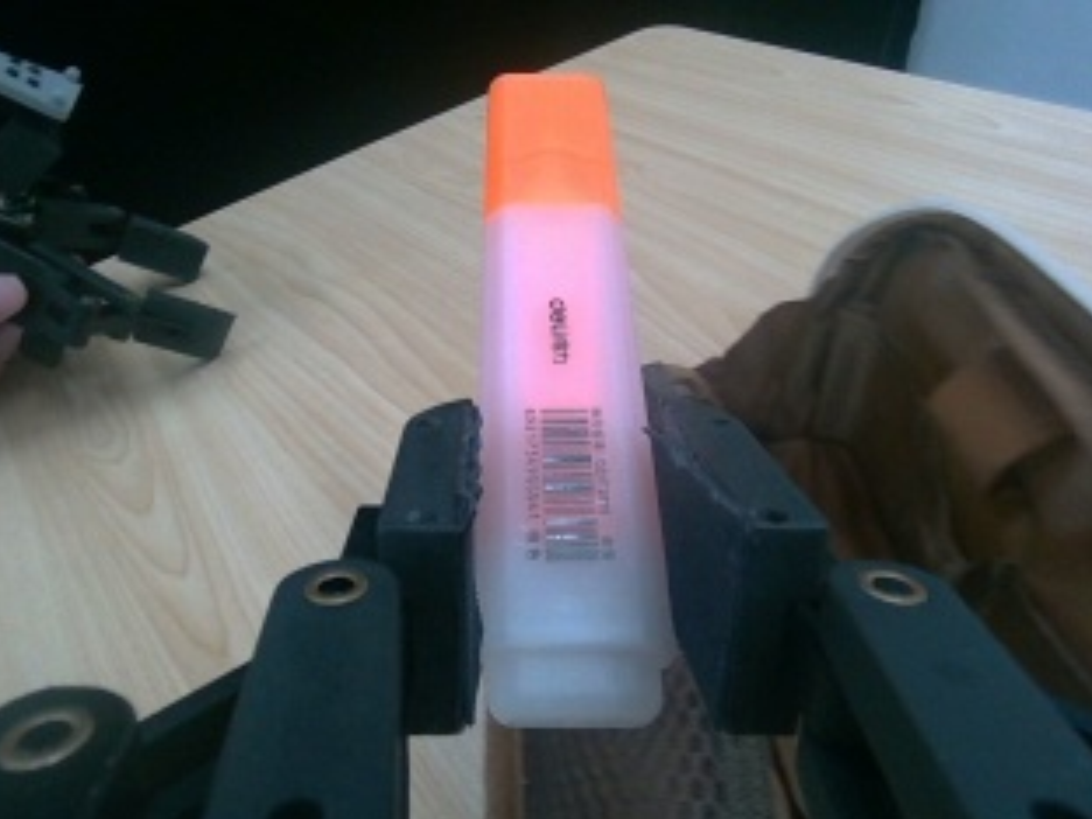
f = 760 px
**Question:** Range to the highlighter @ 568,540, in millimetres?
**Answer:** 86 mm.

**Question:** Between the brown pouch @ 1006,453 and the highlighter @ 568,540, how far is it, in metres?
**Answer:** 0.115 m.

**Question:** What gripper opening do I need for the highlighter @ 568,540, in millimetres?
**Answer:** 20 mm.

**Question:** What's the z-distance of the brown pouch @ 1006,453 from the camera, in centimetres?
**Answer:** 15.2 cm.

